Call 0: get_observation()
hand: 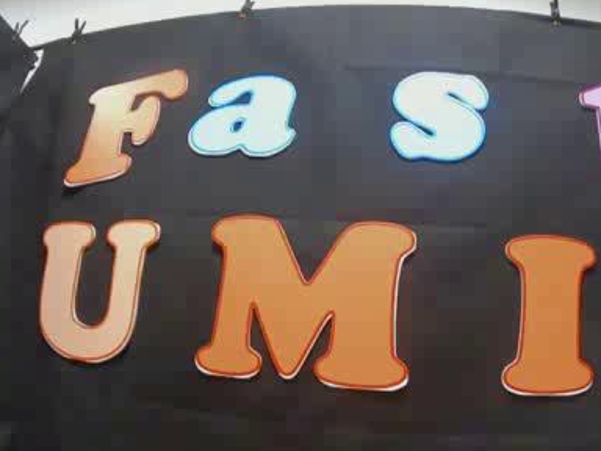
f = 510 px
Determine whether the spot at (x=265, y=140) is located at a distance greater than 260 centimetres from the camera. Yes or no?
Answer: no
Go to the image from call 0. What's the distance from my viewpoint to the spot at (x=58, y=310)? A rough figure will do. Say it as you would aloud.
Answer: one hundred three centimetres
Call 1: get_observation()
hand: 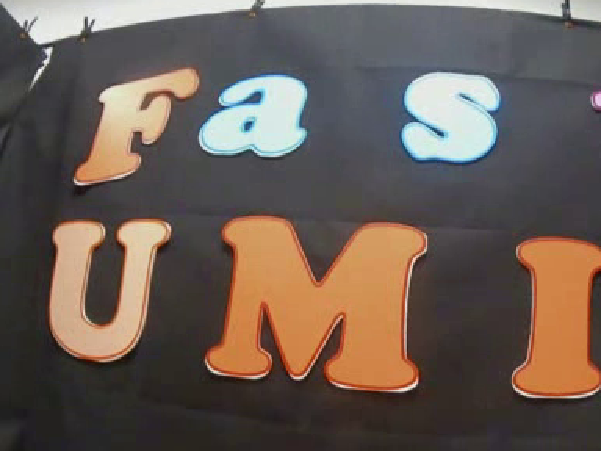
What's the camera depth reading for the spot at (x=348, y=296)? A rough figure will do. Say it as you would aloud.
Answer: eighty-nine centimetres
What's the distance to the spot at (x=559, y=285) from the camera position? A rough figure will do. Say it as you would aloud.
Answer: eighty-four centimetres
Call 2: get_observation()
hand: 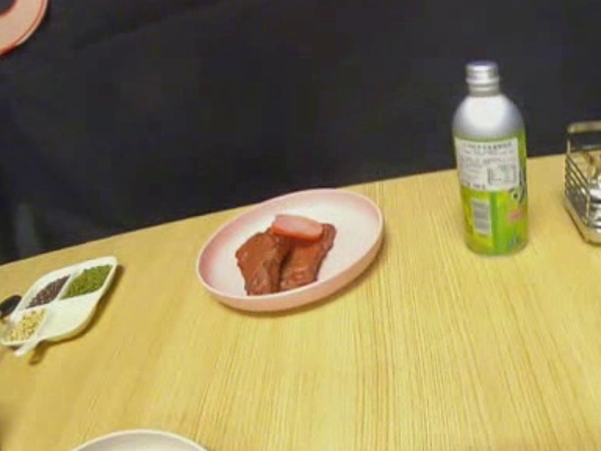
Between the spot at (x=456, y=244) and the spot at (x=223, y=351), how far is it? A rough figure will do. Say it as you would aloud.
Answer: twenty-five centimetres
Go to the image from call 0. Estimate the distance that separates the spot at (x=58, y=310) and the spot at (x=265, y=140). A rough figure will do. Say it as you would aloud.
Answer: sixty-two centimetres
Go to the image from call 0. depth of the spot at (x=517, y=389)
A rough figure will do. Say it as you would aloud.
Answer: seventy-six centimetres
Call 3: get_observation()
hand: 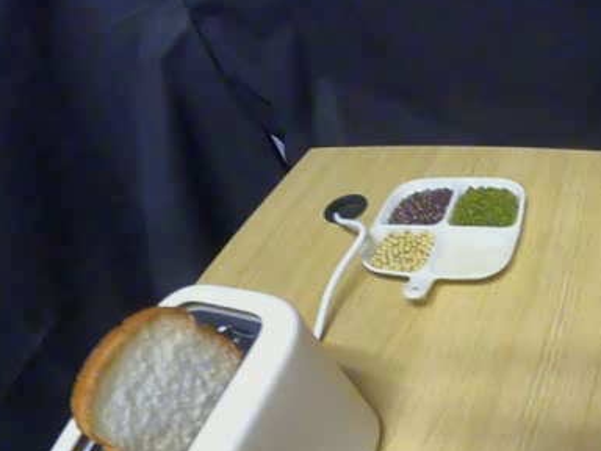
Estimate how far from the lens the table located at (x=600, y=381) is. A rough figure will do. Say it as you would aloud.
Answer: thirty-three centimetres
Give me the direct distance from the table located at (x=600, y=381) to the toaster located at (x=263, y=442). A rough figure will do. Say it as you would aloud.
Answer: twenty-six centimetres
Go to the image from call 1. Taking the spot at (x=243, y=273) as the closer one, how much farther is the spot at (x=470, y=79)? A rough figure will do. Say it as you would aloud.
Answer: seventeen centimetres
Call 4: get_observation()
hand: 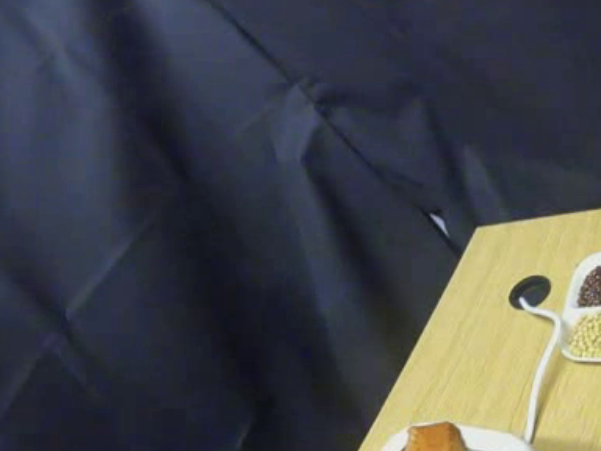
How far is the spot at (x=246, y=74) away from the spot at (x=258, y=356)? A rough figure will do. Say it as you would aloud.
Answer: sixty-three centimetres
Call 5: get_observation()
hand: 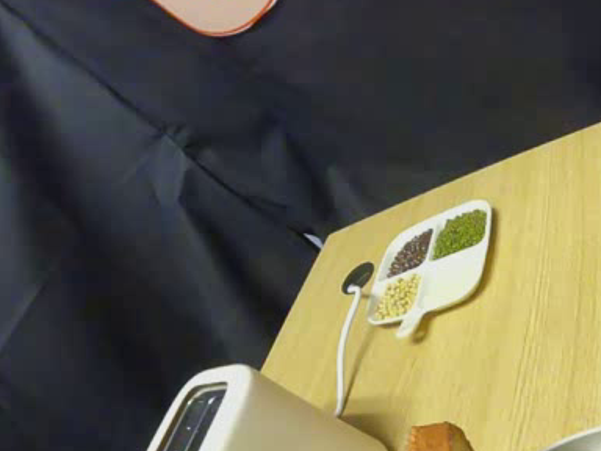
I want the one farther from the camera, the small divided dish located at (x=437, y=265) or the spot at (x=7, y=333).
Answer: the spot at (x=7, y=333)
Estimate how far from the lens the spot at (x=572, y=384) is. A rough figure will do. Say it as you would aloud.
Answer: thirty-one centimetres
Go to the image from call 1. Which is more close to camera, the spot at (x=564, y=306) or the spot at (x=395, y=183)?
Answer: the spot at (x=564, y=306)
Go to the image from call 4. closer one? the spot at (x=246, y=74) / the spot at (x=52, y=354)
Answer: the spot at (x=52, y=354)
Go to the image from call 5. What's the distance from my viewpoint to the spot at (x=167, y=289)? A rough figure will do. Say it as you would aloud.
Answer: one hundred ten centimetres
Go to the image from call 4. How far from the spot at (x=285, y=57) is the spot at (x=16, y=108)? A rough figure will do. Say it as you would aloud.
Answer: fifty-three centimetres
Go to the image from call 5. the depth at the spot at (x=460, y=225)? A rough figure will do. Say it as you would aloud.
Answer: fifty-seven centimetres
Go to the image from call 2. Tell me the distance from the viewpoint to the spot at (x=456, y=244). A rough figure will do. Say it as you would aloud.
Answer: forty-nine centimetres
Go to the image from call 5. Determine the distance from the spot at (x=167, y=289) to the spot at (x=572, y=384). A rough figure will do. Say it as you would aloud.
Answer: ninety-three centimetres
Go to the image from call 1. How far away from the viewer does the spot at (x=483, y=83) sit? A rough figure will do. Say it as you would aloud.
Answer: one hundred twelve centimetres
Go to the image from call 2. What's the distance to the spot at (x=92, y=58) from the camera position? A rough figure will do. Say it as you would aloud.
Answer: seventy-five centimetres
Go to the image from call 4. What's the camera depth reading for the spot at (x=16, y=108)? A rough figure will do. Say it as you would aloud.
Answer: eighty-two centimetres
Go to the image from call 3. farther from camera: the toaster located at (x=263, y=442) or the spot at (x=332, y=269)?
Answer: the spot at (x=332, y=269)
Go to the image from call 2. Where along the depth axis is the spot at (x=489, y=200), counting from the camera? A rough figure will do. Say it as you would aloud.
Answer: forty-two centimetres
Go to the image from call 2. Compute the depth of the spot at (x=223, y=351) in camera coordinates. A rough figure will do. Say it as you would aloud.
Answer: forty-six centimetres
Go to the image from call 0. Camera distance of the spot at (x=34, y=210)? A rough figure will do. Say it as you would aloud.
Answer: one hundred twenty centimetres
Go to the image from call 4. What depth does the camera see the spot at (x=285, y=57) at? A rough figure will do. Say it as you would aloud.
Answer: ninety-nine centimetres
